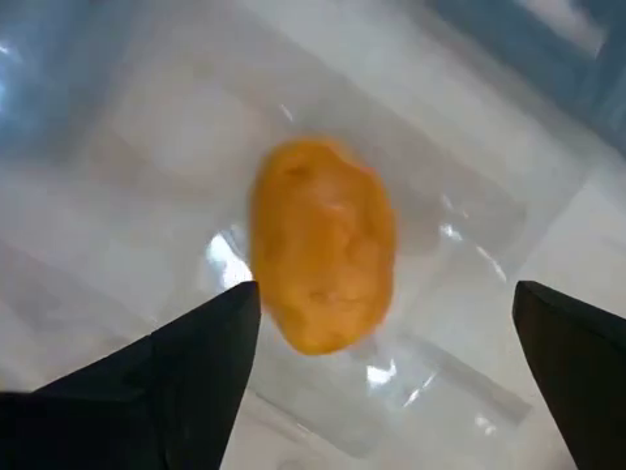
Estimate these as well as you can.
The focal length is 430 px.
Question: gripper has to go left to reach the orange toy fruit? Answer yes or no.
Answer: yes

